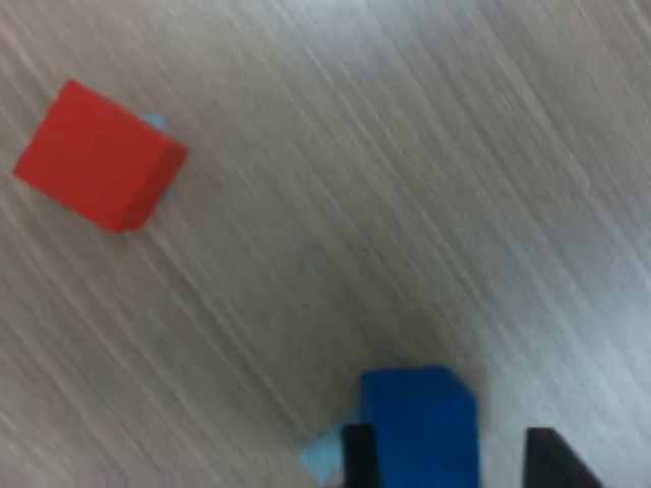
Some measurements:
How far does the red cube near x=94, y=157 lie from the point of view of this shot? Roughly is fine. Its depth is about 14 cm.
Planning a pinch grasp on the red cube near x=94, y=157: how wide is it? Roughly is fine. It measures about 3 cm.
